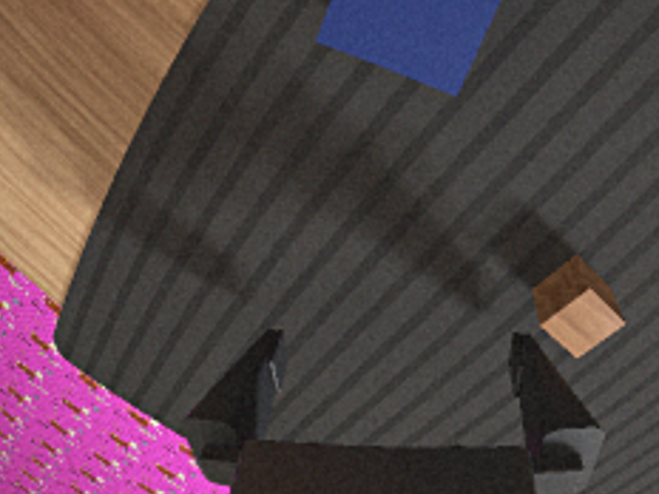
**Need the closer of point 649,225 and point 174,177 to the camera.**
Point 649,225

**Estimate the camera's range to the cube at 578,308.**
14.9 cm

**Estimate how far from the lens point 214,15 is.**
14.6 cm

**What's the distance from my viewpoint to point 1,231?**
20.8 cm

